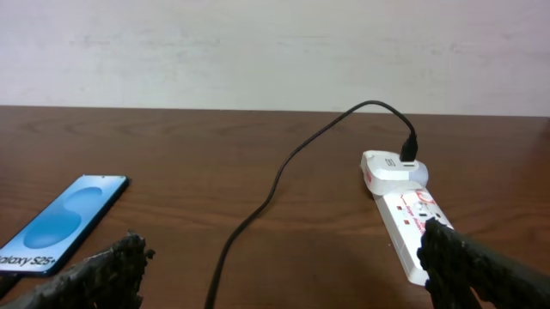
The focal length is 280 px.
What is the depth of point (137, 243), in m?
0.090
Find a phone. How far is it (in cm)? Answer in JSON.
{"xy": [40, 248], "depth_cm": 28.5}
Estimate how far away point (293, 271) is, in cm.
27.4
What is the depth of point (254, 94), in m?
0.601
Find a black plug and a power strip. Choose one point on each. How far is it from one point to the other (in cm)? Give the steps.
Black plug: pixel (409, 148), depth ≈ 32.9 cm
Power strip: pixel (396, 178), depth ≈ 32.2 cm
Offset across the image ≈ 3.9 cm
Depth offset = 32.9 - 32.2 = 0.7 cm
Distance = √(offset across the image² + depth offset²) = √(3.9² + 0.7²) = 4.0 cm
